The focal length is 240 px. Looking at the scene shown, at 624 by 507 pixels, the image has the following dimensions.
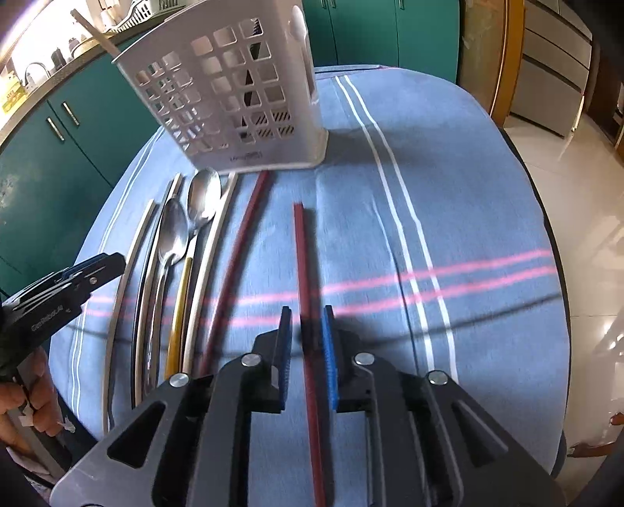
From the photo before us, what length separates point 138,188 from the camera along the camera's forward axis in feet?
0.81

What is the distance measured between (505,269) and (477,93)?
143.9 centimetres

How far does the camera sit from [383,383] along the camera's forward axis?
0.217ft

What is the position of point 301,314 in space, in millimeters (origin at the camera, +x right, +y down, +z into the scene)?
(-4, 35, 135)

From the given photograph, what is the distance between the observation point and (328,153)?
203mm

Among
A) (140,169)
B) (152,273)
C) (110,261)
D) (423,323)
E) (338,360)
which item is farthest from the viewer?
(140,169)

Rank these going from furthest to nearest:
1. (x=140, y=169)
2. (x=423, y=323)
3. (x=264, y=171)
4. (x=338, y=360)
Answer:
(x=140, y=169) → (x=264, y=171) → (x=423, y=323) → (x=338, y=360)

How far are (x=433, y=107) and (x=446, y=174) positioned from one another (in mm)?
121

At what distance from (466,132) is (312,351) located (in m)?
0.26

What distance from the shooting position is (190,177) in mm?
230

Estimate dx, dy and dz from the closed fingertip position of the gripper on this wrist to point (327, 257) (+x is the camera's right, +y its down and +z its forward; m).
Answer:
(0.010, -0.034, 0.023)

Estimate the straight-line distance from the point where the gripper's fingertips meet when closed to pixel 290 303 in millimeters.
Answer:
18

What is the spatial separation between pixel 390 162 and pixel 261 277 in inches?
5.49

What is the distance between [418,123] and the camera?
207mm

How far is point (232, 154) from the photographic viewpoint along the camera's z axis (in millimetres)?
194

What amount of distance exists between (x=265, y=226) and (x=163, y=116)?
0.14m

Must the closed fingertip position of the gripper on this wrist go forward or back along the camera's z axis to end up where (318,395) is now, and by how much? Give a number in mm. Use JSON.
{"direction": "back", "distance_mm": 18}

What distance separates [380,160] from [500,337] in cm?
16.4

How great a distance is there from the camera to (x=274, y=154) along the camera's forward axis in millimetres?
190

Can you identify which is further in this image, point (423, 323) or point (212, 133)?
point (212, 133)

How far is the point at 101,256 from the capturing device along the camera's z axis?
15.2 cm

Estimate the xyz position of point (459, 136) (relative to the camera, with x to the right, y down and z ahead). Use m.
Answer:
(0.156, -0.121, 0.191)

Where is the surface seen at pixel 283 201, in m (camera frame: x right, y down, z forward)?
(-0.020, -0.041, 0.184)

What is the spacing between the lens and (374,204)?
16.7cm

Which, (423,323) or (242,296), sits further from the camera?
(242,296)

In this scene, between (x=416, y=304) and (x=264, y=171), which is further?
(x=264, y=171)

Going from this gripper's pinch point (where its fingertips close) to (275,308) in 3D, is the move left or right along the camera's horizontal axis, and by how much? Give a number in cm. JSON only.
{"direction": "left", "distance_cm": 2.1}
